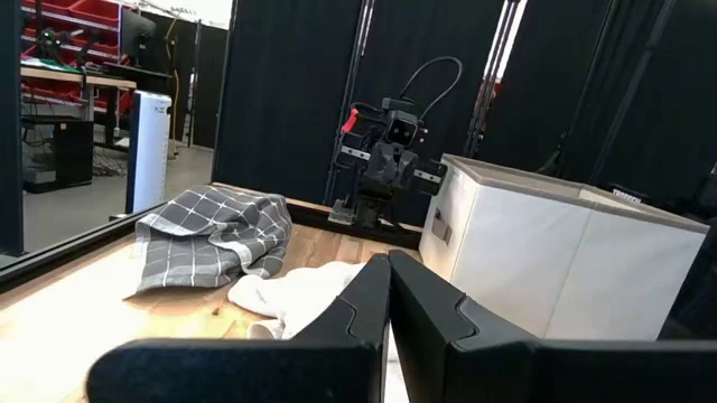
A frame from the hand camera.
**Left or right of the gripper: the cloth at pixel (289, 298)? Use a full sentence.**
To center on the cloth at pixel (289, 298), the arm must translate left.

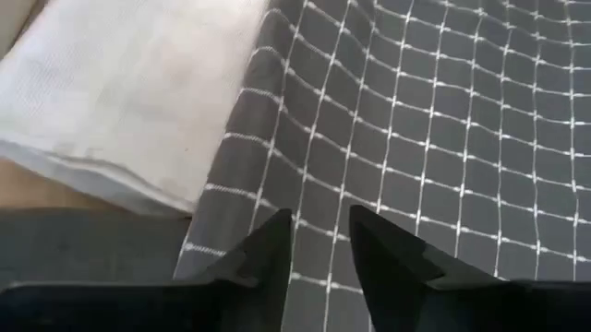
**Left or right of the gripper: the cloth at pixel (411, 114)? Use a full sentence.**
To center on the cloth at pixel (411, 114), the arm must translate right.

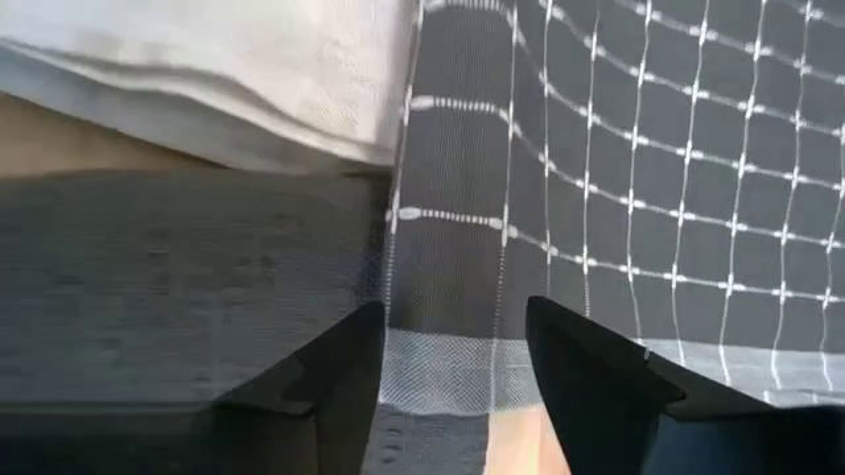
**Left or right of the gripper: the cloth at pixel (647, 169)? Use a full sentence.**
To center on the cloth at pixel (647, 169), the arm must translate right.

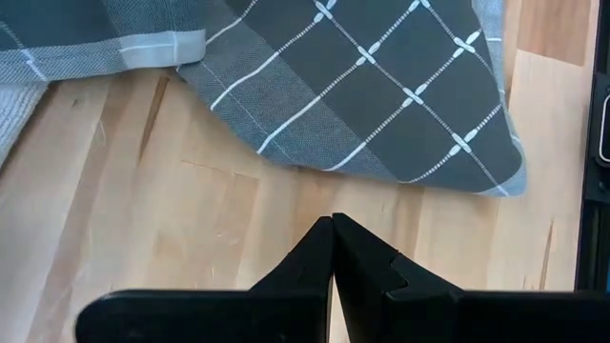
**Left or right of the gripper: the cloth at pixel (353, 85)? Use a full sentence.**
To center on the cloth at pixel (353, 85), the arm must translate right.

